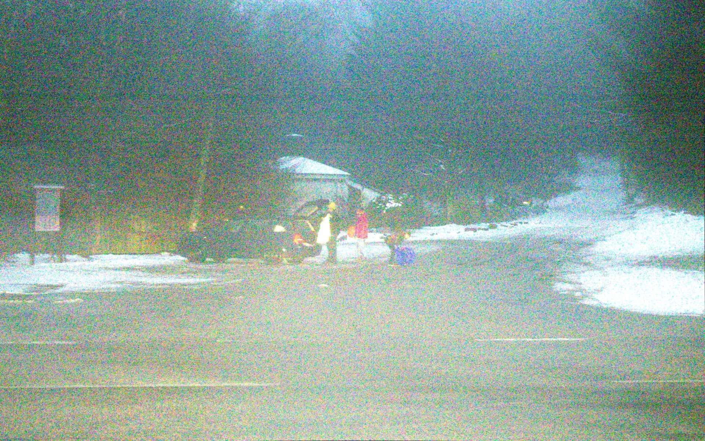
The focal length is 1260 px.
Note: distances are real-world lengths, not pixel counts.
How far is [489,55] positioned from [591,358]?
5296cm

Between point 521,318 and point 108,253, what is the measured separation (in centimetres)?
1990

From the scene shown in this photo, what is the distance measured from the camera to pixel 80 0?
32791 mm

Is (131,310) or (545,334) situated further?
(131,310)

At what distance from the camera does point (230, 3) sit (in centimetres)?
4108

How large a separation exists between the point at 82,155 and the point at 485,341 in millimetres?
23345

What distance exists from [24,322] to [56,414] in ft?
25.2

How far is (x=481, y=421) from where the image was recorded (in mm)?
9159

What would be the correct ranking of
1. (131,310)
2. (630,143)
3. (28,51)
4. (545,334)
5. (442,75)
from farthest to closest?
1. (442,75)
2. (630,143)
3. (28,51)
4. (131,310)
5. (545,334)

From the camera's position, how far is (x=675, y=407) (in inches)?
384

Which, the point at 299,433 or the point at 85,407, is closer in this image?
the point at 299,433

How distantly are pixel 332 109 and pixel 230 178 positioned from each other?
14.5 ft

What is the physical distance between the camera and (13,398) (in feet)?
32.8

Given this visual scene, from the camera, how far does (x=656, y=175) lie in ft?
120

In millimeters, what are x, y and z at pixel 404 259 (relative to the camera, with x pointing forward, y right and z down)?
(35459, 1540, 1216)

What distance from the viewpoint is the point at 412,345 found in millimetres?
14503

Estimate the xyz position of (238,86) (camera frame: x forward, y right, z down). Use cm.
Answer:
(4128, -365, -421)

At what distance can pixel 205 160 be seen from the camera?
1621 inches

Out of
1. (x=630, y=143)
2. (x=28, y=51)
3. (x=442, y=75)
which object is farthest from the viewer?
(x=442, y=75)

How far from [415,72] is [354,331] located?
52.4 meters

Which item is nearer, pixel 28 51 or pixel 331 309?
pixel 331 309

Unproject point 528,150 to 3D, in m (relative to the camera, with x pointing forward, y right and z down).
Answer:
(67.17, 9.54, -3.45)

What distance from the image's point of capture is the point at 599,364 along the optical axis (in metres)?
12.4
